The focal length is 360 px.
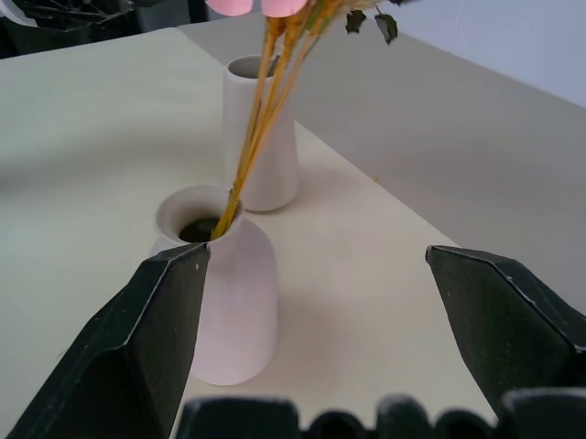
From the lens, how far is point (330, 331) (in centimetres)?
28.9

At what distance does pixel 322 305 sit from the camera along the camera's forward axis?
1.009 ft

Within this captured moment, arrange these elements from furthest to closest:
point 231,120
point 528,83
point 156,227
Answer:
point 528,83, point 231,120, point 156,227

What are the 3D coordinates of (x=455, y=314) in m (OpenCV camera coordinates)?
(0.042, 0.024, 0.089)

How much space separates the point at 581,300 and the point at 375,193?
216mm

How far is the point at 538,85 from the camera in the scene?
1.887ft

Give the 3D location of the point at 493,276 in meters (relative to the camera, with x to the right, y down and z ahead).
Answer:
(0.041, 0.012, 0.073)

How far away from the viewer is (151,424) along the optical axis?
64 millimetres

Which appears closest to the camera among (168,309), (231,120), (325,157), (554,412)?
(554,412)

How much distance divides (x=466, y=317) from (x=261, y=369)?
0.200 meters

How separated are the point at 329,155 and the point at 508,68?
0.386m

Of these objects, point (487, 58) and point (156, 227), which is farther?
point (487, 58)

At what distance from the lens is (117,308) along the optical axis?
64 mm

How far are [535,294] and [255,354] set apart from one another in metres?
0.196

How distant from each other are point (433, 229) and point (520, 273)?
327 mm

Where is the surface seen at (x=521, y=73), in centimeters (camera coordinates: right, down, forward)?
(38.4, -24.0, 58.7)

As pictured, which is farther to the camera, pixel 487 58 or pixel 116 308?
pixel 487 58

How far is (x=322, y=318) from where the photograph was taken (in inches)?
11.70

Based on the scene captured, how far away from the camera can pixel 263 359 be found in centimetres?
24.8

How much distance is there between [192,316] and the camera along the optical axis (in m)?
0.091

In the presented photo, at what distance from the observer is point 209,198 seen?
20.0cm

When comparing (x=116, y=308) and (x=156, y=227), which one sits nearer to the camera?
(x=116, y=308)
